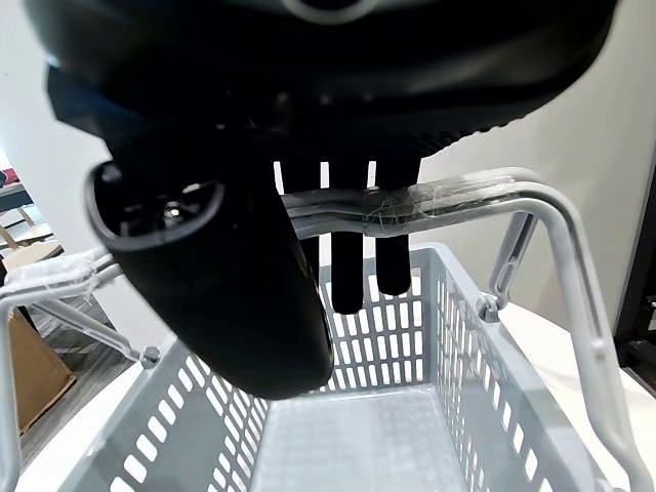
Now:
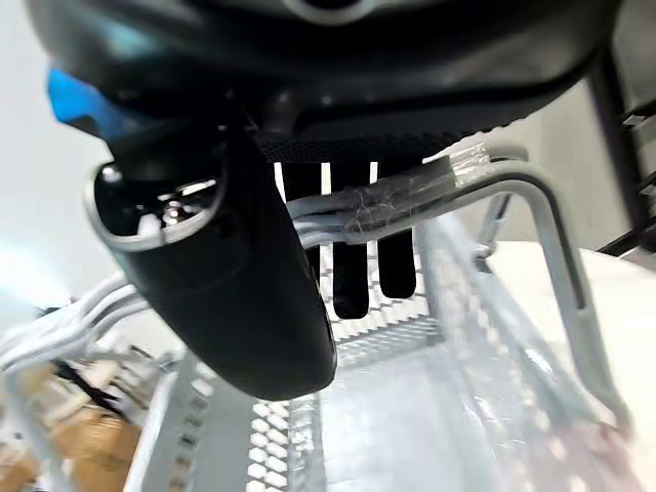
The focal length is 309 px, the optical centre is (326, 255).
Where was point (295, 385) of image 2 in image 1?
on the gripper
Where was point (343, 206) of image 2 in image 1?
moved
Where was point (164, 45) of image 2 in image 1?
on the gripper
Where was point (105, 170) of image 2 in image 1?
on the gripper
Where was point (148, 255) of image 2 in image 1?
on the gripper
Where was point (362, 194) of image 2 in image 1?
moved
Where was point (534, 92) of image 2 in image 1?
on the gripper
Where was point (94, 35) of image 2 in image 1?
on the gripper
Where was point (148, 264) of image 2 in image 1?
on the gripper
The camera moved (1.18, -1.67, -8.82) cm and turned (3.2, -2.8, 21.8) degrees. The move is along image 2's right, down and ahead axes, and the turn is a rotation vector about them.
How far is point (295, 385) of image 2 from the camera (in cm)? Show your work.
Same point in image 1: it moves with the camera, so can't triangulate
Depth by eye ≈ 7.3 cm
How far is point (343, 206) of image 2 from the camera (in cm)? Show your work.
Same point in image 1: it moved, so can't triangulate
Depth by eye ≈ 8.8 cm
